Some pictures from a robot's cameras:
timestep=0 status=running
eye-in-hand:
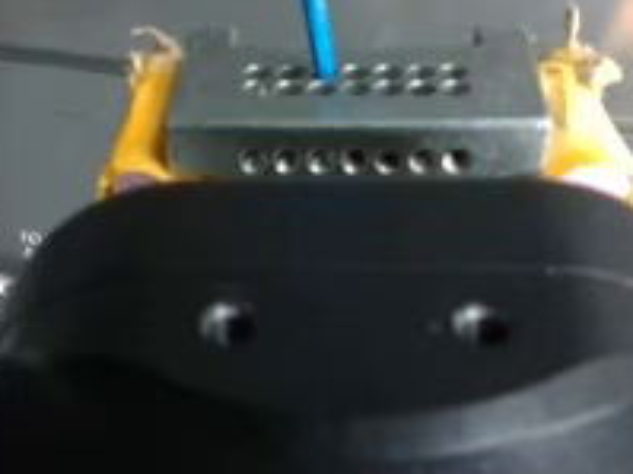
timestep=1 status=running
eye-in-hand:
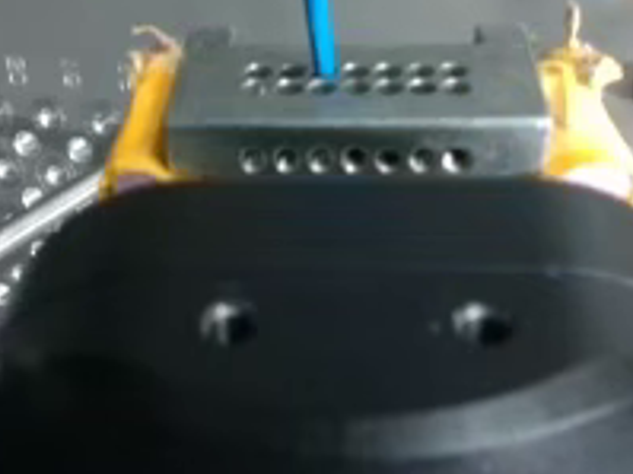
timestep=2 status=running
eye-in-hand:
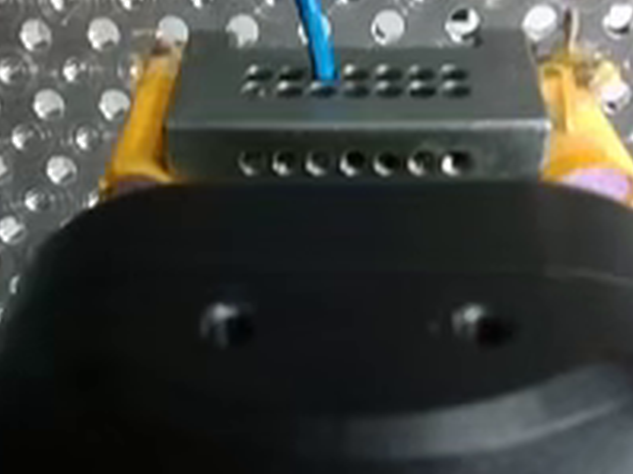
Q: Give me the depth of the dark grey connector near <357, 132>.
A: 11.9 cm
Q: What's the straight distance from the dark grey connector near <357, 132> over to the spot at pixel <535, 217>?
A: 3.7 cm
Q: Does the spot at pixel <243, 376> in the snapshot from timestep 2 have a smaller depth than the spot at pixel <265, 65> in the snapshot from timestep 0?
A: yes
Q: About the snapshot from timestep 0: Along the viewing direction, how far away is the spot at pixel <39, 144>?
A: 26.5 cm
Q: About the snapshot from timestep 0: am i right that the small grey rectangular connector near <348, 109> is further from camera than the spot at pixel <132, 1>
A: no
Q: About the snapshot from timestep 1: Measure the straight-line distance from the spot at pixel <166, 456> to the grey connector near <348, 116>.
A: 7.3 cm
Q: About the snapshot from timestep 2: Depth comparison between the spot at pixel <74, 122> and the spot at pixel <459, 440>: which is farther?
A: the spot at pixel <74, 122>
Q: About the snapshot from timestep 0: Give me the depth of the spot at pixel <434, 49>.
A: 13.1 cm
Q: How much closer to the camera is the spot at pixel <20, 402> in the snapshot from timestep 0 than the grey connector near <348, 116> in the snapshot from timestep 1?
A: 6.8 cm
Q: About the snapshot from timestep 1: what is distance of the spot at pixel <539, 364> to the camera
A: 8.6 cm
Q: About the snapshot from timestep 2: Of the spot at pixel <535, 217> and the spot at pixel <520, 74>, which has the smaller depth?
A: the spot at pixel <535, 217>
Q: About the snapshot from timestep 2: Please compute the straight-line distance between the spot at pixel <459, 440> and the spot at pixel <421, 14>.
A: 20.4 cm
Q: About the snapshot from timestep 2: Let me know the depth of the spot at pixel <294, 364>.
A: 7.3 cm
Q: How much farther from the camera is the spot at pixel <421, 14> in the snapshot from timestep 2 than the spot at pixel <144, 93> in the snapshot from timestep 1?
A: 9.6 cm
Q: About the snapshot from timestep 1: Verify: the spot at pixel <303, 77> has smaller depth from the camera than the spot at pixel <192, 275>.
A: no
